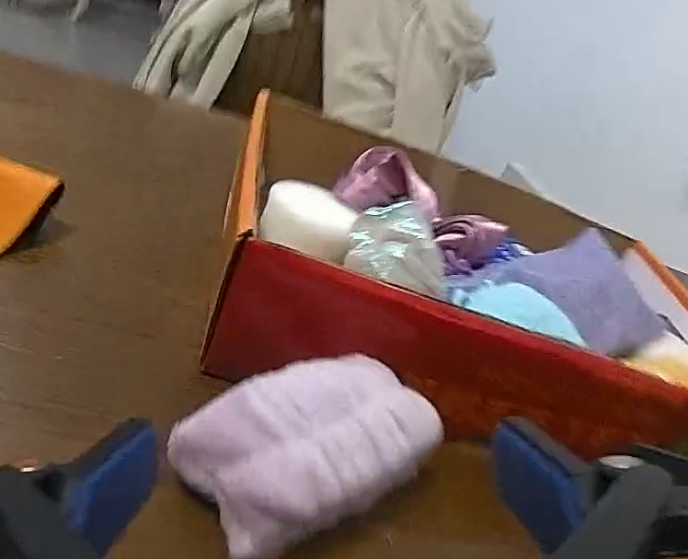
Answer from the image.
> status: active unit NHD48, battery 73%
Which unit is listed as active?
The active unit is NHD48.
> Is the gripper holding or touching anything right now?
No, it looks open and empty
> What's the distance from my viewpoint to the spot at column 338, row 329?
The distance from the camera to the spot at column 338, row 329 is 0.287 meters.
> If I'm looking through this camera, how far away is the spot at column 391, row 103?
The image puts the spot at column 391, row 103 at a depth of 1.125 meters.
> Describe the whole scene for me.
A red box with an orange rim sits on a dark brown table, filled with soft items in white, pink, purple and light blue. A folded lilac cloth lies in front of it between two blue-padded gripper fingers. Behind the table there is some beige fabric and a pale wall, and an orange object sits off to the left.
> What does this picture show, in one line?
A gripper with blue pads is open around a folded lilac cloth on a brown table, next to a red box full of soft, colorful items.
> What is the distance between the camera and the lilac towel at column 304, row 456?
Measured from the camera, the lilac towel at column 304, row 456 is 0.219 meters away.
> The spot at column 637, row 558 and the spot at column 414, row 548: how much farther off is the second one?
From the viewpoint, the spot at column 414, row 548 is farther than the spot at column 637, row 558 by approximately 0.184 meters.
